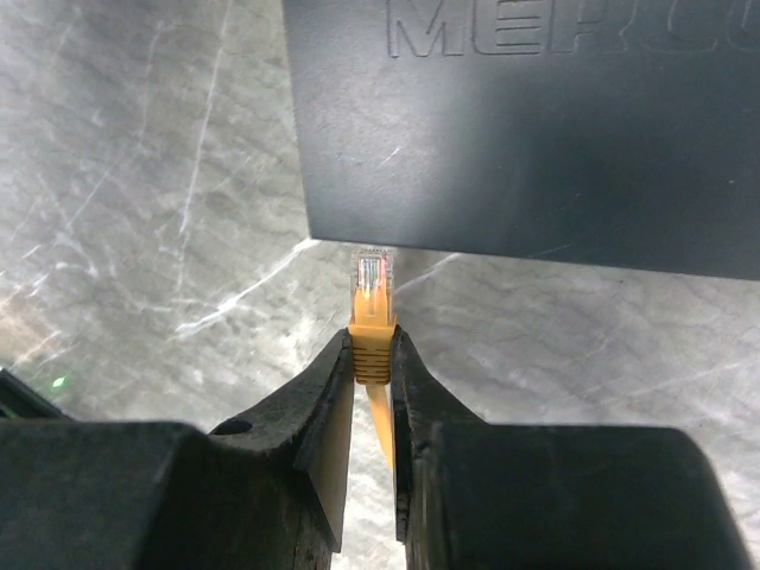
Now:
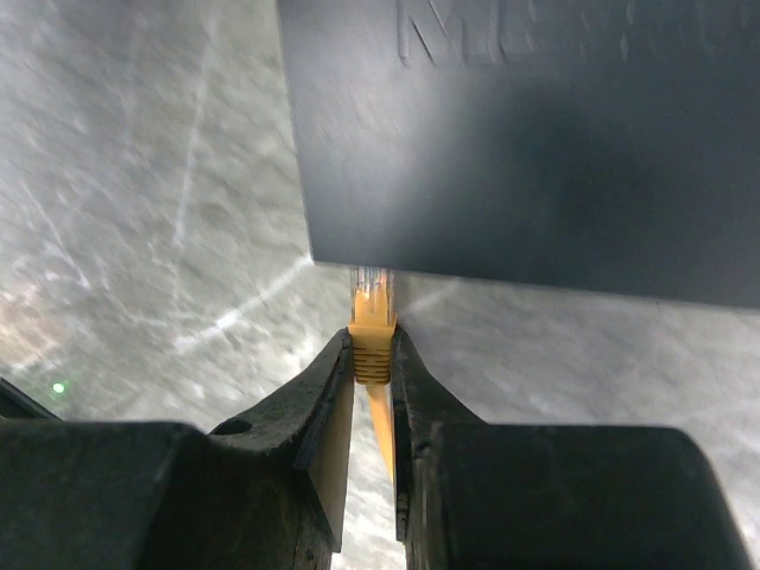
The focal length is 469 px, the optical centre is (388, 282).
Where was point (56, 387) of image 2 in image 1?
[58, 379]
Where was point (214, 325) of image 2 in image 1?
[215, 310]
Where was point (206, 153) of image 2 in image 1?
[214, 146]
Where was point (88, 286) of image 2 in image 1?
[96, 274]
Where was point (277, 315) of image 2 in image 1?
[275, 299]
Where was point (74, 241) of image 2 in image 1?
[84, 230]
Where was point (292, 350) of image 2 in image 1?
[288, 333]
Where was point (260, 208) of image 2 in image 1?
[262, 196]
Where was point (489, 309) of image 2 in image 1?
[471, 288]
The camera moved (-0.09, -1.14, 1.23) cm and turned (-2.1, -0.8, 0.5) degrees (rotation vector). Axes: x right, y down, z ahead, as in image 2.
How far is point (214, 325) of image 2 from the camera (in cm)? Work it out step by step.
In image 1: (215, 310)
Lens distortion: small
With the camera's turn undone = (215, 310) rotated by (2.1, 0.8, -0.5) degrees = (223, 294)
Disparity in y = 294 - 325 = -31 px
Pixels from centre = 294 - 282 = 12 px
Depth = (focal length * move down - pixels from centre * move ahead) / disparity = (469 * (-1.14) - 12 * 1.23) / (-31) = (-534.66 - 14.76) / (-31) = -549.42 / (-31) = 17.7 cm
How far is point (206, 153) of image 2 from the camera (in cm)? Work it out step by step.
In image 1: (214, 146)
Lens distortion: small
With the camera's turn undone = (214, 146) rotated by (2.1, 0.8, -0.5) degrees = (218, 129)
Disparity in y = 129 - 153 = -24 px
Pixels from centre = 129 - 282 = -153 px
Depth = (focal length * move down - pixels from centre * move ahead) / disparity = (469 * (-1.14) - (-153) * 1.23) / (-24) = (-534.66 - (-188.19)) / (-24) = -346.47 / (-24) = 14.4 cm
